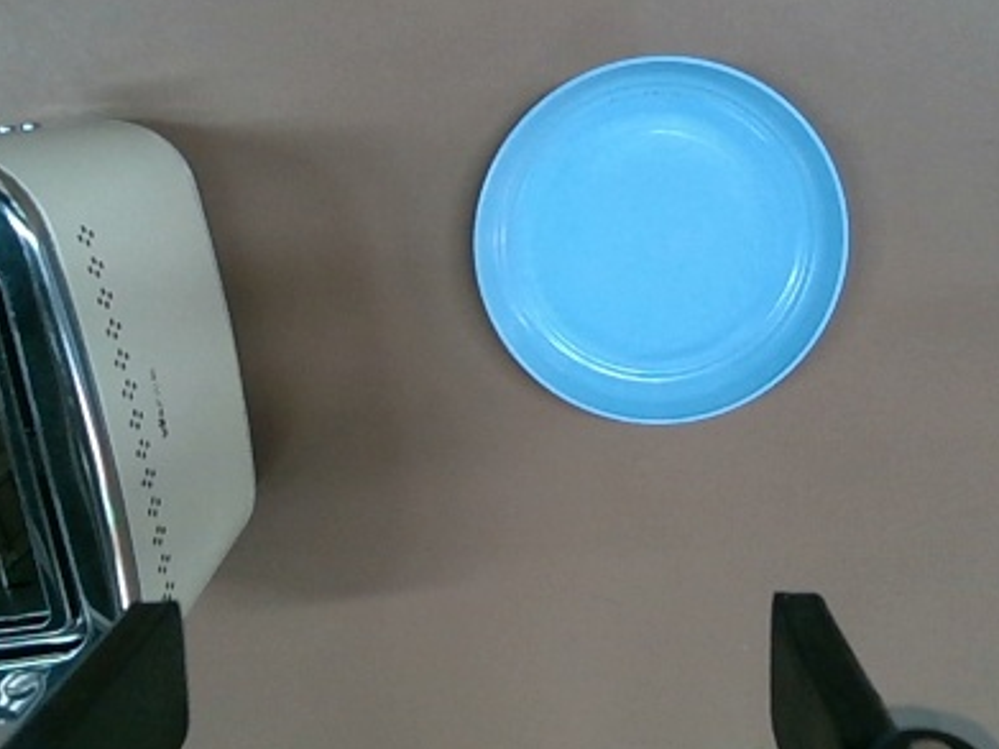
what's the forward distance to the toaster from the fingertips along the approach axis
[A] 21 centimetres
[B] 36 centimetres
[A]

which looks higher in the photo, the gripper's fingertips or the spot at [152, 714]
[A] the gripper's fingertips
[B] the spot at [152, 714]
[A]

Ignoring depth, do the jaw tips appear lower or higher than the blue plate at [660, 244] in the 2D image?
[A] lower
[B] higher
[A]

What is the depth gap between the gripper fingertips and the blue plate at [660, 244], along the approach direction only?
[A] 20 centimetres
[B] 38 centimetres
[B]

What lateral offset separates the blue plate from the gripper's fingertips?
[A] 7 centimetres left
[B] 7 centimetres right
[B]

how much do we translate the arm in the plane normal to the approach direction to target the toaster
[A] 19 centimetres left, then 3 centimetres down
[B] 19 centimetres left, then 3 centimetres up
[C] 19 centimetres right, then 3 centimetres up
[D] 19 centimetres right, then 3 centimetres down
[B]

